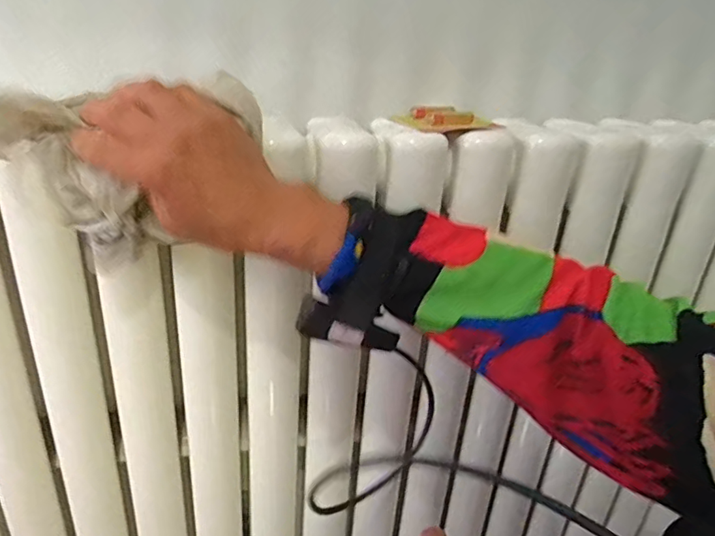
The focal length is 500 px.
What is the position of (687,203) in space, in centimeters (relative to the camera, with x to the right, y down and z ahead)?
(33.9, -6.8, 55.0)

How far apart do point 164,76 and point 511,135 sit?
12.09 inches

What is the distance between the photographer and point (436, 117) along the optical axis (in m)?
0.432

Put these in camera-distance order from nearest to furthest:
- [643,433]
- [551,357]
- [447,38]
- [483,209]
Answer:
[643,433] → [551,357] → [483,209] → [447,38]

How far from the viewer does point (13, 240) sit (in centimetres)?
35.8

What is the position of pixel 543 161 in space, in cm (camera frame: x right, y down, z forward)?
(16.1, -9.4, 45.1)

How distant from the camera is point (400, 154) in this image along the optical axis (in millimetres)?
415

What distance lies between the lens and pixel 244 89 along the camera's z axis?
359 millimetres

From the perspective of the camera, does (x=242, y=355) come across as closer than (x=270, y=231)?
No

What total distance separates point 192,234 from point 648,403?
0.282 metres

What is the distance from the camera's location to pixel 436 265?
331 millimetres

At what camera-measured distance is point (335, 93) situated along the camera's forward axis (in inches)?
18.57

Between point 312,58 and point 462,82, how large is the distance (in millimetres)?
171

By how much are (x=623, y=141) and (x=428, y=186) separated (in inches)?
7.26

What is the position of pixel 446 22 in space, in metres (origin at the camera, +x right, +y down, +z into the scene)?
(0.087, -0.245, 0.501)

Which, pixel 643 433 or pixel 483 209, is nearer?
pixel 643 433

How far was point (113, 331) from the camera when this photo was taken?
415 millimetres

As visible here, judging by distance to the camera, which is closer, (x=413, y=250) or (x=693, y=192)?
(x=413, y=250)

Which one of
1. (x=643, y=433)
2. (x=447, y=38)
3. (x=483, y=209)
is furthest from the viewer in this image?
(x=447, y=38)

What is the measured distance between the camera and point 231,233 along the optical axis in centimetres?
32.6

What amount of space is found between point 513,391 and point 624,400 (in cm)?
6.1

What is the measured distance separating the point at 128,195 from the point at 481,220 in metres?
0.294

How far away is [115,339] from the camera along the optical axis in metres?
0.419
